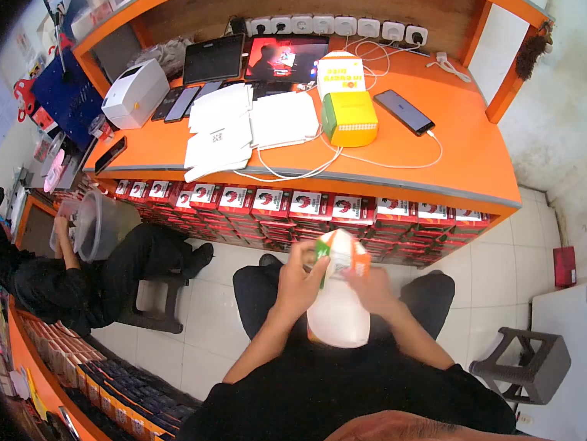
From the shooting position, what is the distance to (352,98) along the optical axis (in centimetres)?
43.8

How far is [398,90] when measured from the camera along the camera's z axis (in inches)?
26.48

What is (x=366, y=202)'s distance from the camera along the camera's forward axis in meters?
0.646

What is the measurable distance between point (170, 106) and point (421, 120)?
76.6 centimetres

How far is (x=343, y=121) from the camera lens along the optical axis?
1.421ft

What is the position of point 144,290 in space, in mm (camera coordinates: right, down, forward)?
(-846, 379, 1087)

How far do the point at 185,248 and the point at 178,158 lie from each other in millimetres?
765

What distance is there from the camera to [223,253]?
132.6 cm

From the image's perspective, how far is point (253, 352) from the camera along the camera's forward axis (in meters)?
0.372

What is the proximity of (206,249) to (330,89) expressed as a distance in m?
1.115

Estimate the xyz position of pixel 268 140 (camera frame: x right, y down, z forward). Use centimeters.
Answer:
(-5.8, -17.9, 51.1)

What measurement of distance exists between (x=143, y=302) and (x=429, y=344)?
1346mm

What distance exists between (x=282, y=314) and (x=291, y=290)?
0.144 feet

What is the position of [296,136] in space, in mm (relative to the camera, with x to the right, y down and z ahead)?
(3, -187, 505)

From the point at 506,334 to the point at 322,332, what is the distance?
1.257 meters

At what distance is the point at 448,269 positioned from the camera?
1080 mm

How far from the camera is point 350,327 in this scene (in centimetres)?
38.7

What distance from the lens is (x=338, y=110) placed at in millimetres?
436
